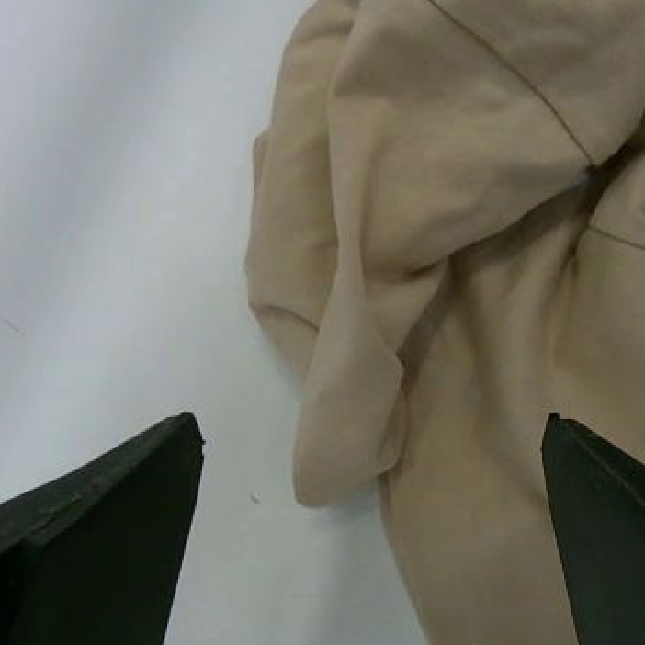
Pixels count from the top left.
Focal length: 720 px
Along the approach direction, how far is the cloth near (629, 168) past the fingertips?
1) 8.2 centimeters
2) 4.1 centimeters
1)
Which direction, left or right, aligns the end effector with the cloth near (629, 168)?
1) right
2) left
1)
